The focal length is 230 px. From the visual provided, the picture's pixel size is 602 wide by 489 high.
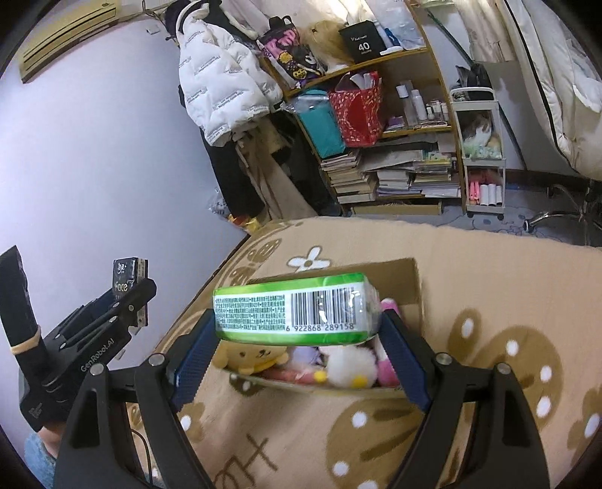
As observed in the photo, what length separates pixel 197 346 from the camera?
0.273 feet

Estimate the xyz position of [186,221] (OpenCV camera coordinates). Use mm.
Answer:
(-648, -162, 1206)

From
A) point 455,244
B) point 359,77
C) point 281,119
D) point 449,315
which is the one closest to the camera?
point 449,315

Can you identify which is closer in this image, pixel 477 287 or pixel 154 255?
pixel 477 287

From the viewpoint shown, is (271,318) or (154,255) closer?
(271,318)

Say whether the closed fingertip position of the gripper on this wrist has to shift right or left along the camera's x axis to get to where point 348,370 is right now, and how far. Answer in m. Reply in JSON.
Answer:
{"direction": "right", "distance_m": 0.051}

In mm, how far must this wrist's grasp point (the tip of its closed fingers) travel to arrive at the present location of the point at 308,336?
43

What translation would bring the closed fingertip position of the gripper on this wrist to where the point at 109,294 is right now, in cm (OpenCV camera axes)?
(-19.2, 0.9, 4.2)

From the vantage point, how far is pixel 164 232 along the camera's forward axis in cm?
112.7

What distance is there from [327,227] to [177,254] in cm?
99.4

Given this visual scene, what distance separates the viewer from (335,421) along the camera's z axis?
244 mm

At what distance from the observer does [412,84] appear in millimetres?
754

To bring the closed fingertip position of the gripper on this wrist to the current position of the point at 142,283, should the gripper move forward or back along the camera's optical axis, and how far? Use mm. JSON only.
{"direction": "forward", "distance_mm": 37}

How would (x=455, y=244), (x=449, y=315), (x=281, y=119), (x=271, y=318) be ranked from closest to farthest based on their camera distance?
1. (x=271, y=318)
2. (x=449, y=315)
3. (x=455, y=244)
4. (x=281, y=119)

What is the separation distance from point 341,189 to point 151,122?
3.709 ft

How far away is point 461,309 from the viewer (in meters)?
0.266

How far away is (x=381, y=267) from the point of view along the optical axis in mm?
259

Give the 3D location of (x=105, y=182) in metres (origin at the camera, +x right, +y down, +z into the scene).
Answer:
(-1.001, -0.348, 0.845)

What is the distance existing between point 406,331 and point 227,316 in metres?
0.081

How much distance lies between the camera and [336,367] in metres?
0.235

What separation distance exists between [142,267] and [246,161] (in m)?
1.019

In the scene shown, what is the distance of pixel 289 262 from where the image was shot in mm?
522

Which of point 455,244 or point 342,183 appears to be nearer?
point 455,244

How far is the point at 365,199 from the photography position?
112.3cm

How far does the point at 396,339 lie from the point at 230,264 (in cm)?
63.1

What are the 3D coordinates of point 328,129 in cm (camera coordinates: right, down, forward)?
(12.2, -51.6, 90.0)

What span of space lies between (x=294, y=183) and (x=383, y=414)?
116.0 centimetres
